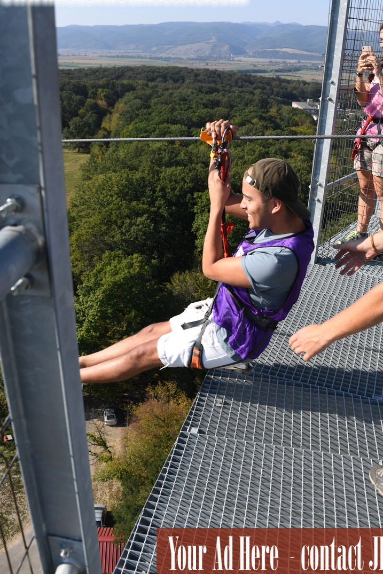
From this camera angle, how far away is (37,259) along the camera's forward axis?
100 centimetres

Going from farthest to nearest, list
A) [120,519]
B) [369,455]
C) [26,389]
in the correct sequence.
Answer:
1. [120,519]
2. [369,455]
3. [26,389]

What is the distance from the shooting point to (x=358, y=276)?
596 centimetres

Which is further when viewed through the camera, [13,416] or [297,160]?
[297,160]

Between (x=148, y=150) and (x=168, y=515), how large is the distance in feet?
126

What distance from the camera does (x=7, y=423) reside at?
1294 millimetres

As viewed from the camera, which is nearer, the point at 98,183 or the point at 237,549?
the point at 237,549

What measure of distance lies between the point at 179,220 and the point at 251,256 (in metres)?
31.6

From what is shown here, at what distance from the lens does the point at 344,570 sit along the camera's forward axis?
2794 millimetres

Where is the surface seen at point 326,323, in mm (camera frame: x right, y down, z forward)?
(591, 161, 2232)

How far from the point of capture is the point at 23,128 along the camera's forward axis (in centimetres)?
91

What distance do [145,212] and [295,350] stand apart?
30.4m

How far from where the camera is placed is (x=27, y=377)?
1124 mm

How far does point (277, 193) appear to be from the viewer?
9.50ft

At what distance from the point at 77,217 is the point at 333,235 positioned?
2824 cm

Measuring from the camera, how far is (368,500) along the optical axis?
126 inches

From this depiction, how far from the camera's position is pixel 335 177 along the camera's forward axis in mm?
6099

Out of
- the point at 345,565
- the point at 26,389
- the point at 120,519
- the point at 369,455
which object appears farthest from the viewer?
the point at 120,519

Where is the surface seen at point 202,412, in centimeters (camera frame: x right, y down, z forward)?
(9, 96, 393)

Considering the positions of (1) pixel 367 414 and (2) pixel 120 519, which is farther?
(2) pixel 120 519

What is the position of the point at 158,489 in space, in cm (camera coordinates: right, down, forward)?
(-21, 131, 332)

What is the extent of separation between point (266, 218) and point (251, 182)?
0.23 meters

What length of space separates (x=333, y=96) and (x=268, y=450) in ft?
12.1
